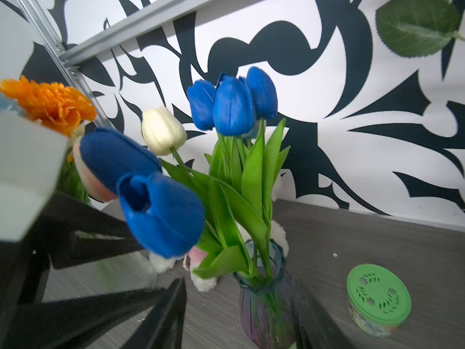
Range to the vase at x=265, y=310? Roughly is fine.
23 cm.

distance left right from fingers to the vase at x=265, y=310? Roughly is fine.
Right 2 cm.

